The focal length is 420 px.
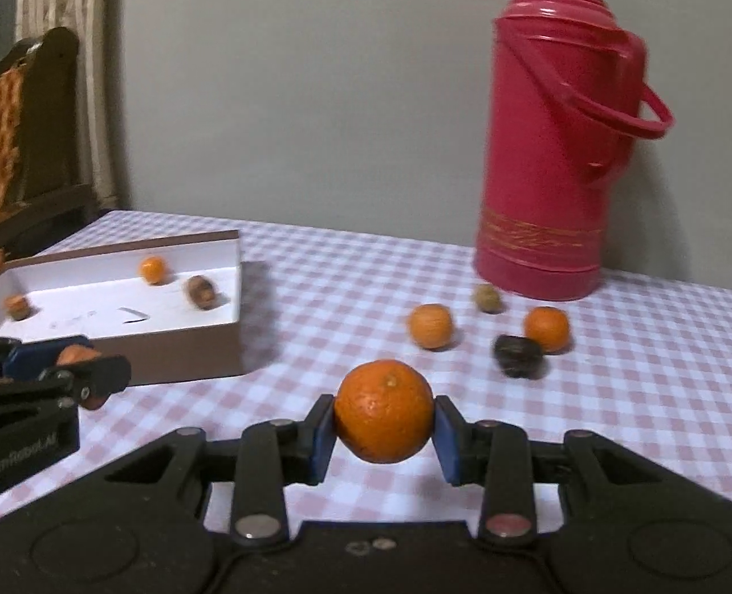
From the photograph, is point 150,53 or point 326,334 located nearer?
point 326,334

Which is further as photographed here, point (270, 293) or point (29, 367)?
point (270, 293)

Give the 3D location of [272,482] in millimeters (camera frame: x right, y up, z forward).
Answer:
(-17, -33, 70)

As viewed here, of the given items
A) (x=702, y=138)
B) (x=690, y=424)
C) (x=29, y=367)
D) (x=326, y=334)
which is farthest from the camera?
(x=702, y=138)

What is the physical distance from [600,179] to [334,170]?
376 millimetres

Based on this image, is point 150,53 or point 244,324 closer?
point 244,324

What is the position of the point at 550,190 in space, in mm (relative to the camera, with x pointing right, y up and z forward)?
(176, 104, 374)

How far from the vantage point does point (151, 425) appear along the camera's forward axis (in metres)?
0.259

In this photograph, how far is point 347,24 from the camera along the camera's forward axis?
500 millimetres

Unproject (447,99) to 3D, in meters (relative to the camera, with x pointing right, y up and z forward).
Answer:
(0.103, 0.258, 0.505)

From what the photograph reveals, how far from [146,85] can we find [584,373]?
0.813 meters

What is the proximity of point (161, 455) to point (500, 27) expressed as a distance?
0.428 meters

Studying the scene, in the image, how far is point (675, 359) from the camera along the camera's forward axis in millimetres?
318

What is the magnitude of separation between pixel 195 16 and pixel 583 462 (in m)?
0.772

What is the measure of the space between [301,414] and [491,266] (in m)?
0.271

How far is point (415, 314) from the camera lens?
1.116ft

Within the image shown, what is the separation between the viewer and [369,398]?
12.6 centimetres

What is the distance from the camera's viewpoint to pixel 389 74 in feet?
1.691

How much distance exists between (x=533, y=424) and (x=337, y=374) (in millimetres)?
147

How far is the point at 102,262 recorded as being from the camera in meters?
0.433

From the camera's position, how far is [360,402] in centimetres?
12.6

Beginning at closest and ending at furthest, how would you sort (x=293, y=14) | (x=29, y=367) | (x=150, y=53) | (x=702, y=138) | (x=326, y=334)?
(x=29, y=367)
(x=326, y=334)
(x=702, y=138)
(x=293, y=14)
(x=150, y=53)

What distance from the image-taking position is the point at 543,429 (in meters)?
0.259
